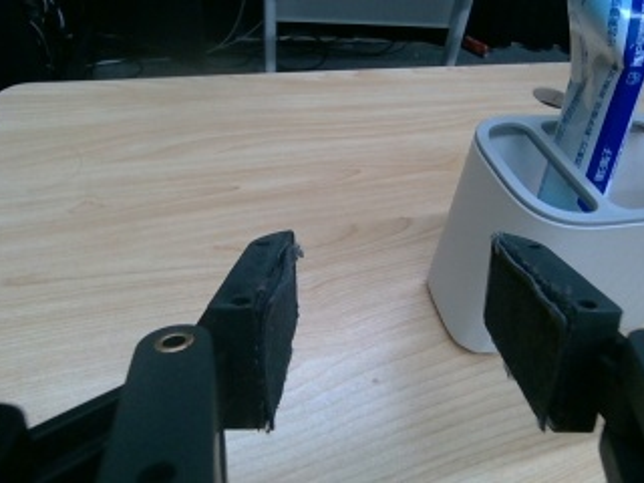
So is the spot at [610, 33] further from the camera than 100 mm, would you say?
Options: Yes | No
Yes
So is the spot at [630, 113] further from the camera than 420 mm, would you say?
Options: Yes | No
No
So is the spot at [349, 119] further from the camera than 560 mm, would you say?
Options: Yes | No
No
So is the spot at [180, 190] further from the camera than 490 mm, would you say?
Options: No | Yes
No
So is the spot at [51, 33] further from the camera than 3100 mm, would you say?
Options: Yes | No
No
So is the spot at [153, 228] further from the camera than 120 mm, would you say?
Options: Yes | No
Yes
